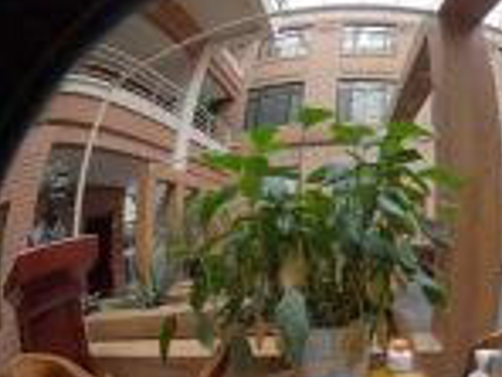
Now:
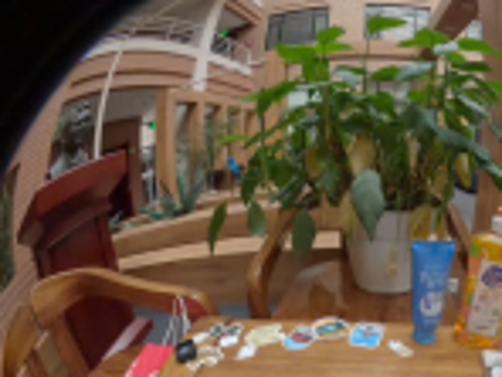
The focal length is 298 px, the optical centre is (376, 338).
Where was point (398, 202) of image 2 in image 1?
[331, 317]
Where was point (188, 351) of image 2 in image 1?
out of view
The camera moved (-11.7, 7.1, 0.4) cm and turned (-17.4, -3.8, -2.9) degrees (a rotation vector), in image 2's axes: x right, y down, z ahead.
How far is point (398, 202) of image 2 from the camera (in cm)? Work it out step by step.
In image 1: (331, 317)
Lens distortion: too large to triangulate
Estimated depth: about 75.0 cm
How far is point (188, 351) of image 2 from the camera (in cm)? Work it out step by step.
In image 1: out of view, so can't triangulate
Estimated depth: about 40.5 cm
